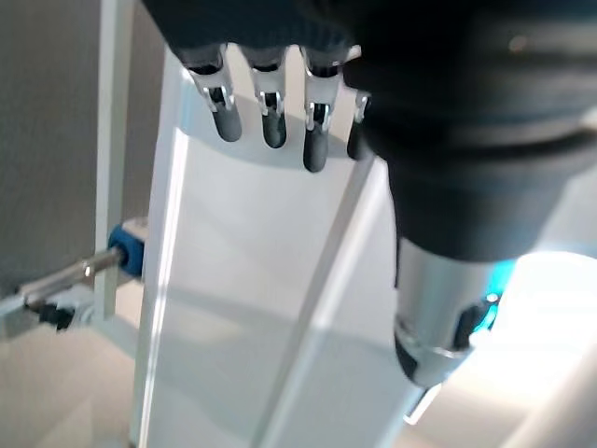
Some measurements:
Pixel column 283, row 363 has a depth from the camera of 8.4 inches.
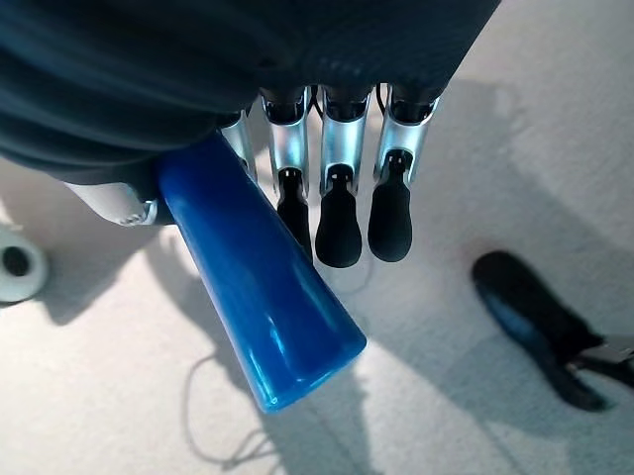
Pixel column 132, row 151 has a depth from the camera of 2.9 inches.
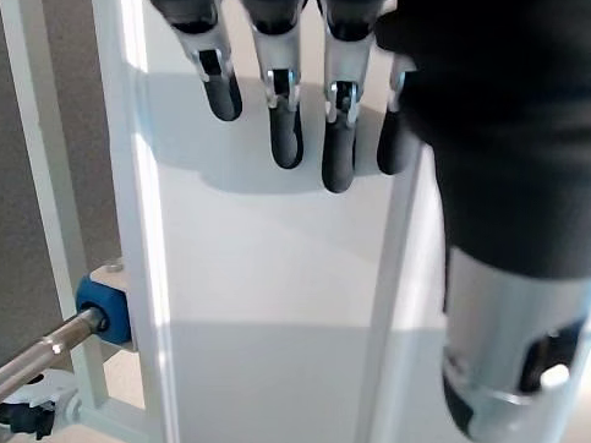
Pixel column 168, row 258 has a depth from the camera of 8.0 inches.
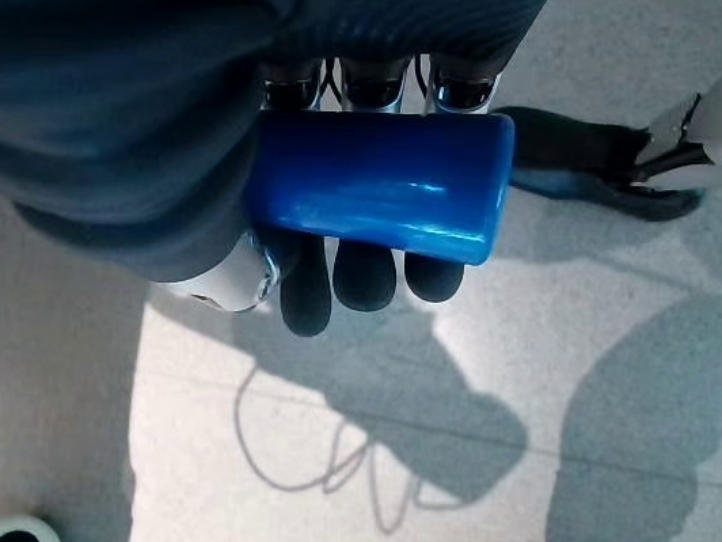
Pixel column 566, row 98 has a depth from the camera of 20.4 inches.
